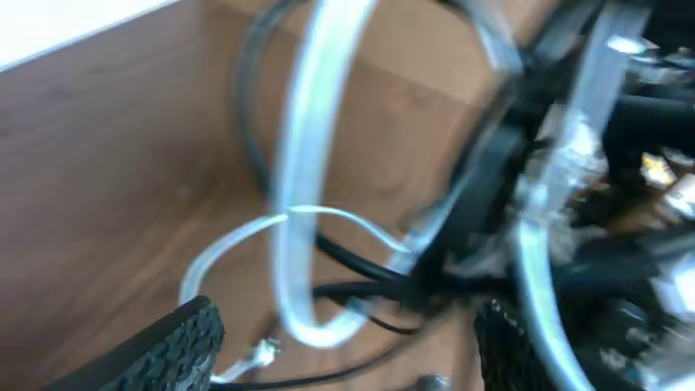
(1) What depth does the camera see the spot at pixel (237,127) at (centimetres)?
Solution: About 52.7 cm
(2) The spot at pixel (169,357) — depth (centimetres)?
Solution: About 7.3 cm
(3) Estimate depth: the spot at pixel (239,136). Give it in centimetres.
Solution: About 51.5 cm
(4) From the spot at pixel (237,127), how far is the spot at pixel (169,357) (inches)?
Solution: About 19.3 in
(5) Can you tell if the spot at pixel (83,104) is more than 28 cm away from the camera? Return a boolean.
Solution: True
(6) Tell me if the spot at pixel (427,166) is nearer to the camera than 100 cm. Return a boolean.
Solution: True
